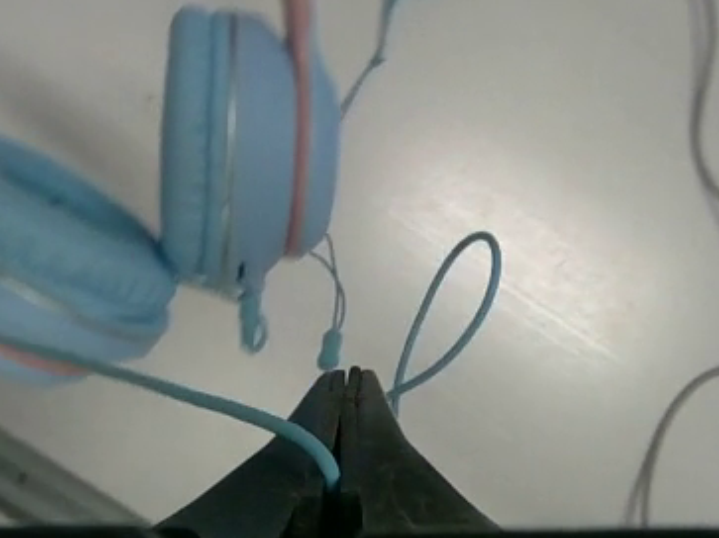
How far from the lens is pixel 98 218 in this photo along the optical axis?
9.75 inches

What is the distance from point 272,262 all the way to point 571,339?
0.789ft

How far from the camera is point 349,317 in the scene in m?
0.43

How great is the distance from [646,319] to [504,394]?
9.6 centimetres

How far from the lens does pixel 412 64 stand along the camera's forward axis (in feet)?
1.49

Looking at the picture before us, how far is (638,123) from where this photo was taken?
46.6cm

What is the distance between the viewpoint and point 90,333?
9.19 inches

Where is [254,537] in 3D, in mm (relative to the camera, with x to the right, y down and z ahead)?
(-10, 25, 73)

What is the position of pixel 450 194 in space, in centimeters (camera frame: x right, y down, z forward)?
(5.2, -4.2, 44.7)

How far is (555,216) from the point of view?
1.483 feet

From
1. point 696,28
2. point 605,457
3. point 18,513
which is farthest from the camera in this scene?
point 696,28

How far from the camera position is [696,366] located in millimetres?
450

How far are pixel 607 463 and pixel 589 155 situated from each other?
0.18 m

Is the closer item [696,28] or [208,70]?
[208,70]

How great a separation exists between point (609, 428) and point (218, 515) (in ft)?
1.30

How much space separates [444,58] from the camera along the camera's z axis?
45.7 centimetres

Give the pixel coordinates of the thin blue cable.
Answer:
(145, 384)

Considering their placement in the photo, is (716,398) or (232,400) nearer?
(232,400)
